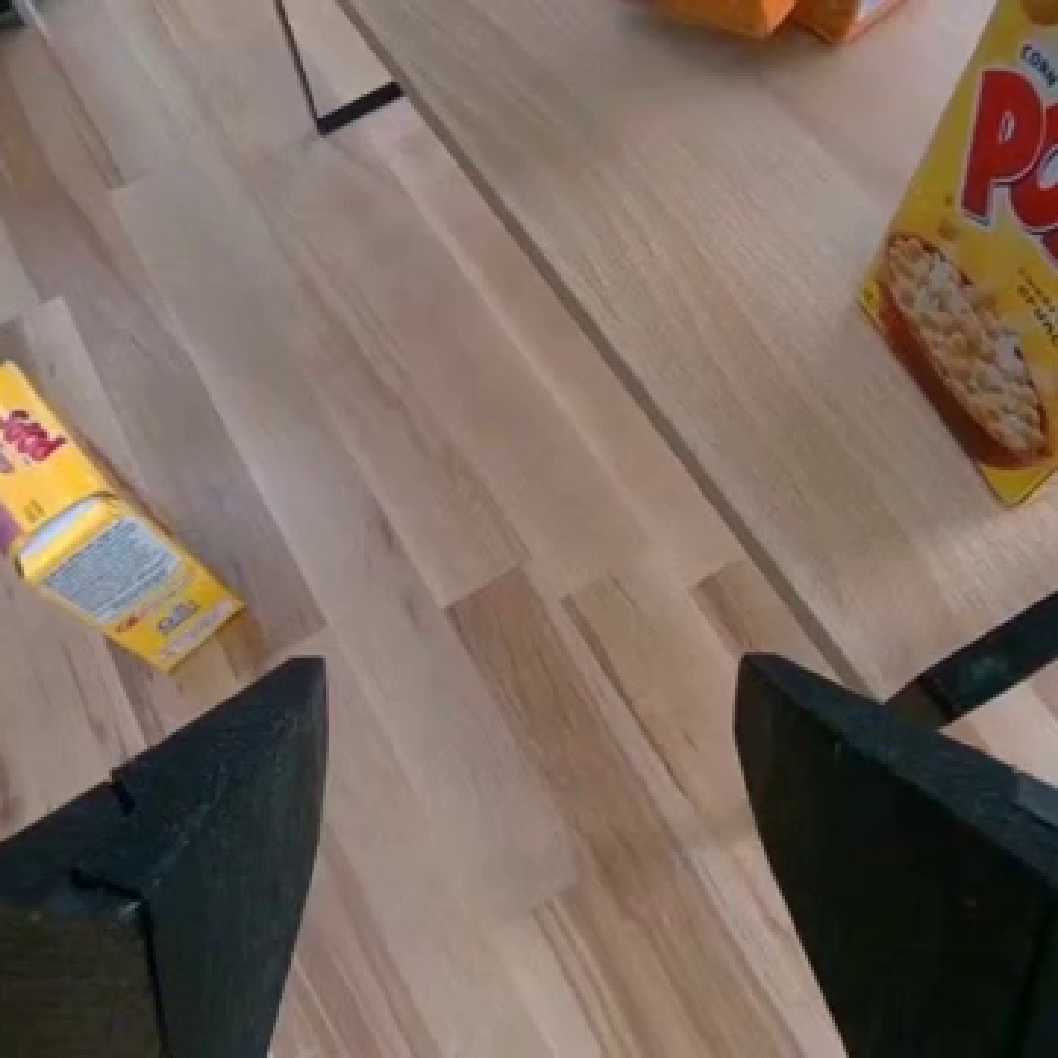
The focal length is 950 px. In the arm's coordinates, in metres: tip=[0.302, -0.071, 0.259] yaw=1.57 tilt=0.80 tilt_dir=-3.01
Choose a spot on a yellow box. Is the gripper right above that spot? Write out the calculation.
Yellow box: at (86, 545)
Spot straight below the gripper: (581, 883)
Offset right in the image: about -0.148 m
Offset up in the image: about 0.092 m
Image right, in the arm's axes = (cos(yaw), sin(yaw)) = (cos(1.57), sin(1.57)) = (0.001, 1.000)
Image up, in the arm's axes = (-sin(yaw), cos(yaw)) = (-1.000, 0.001)
Move = offset right * image right + offset up * image up = -0.148 * (0.001, 1.000) + 0.092 * (-1.000, 0.001) = (-0.092, -0.148) m
Target = tip + move = (0.302, -0.071) + (-0.092, -0.148) = (0.210, -0.219) m
Distance to move = sqrt((-0.092)^2 + (-0.148)^2) = 0.174 m
Lined up (within 0.02 m)? 0.174 >= 0.02, so no
